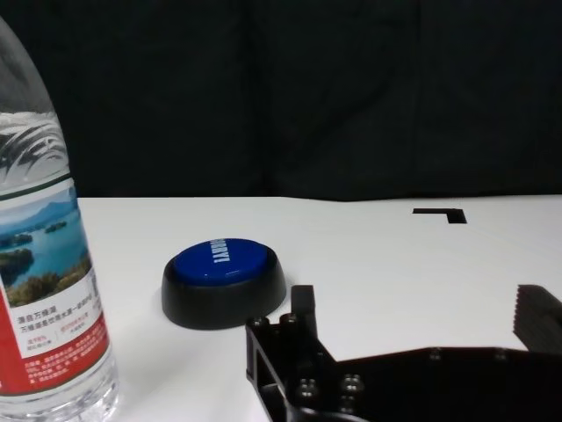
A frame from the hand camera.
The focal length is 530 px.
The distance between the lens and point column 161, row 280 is 16.5 inches.
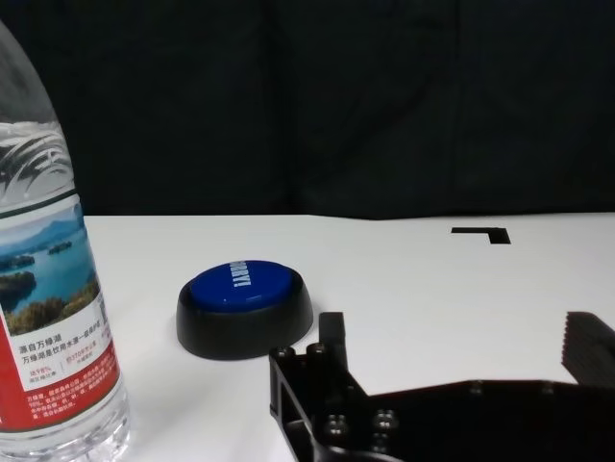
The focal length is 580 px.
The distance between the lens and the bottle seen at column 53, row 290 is 8.8 inches.
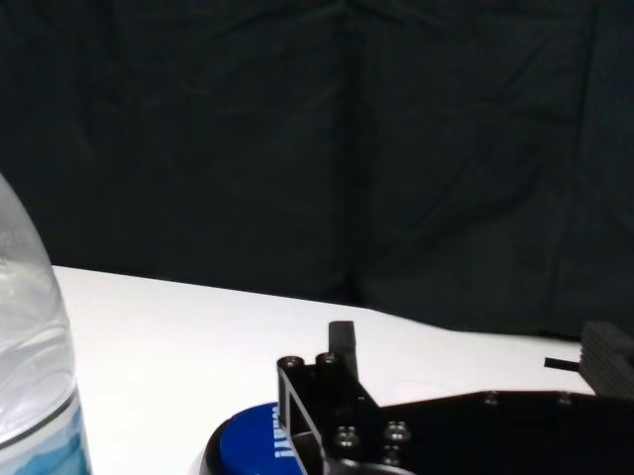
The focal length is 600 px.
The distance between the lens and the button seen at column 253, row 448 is 11.5 inches.
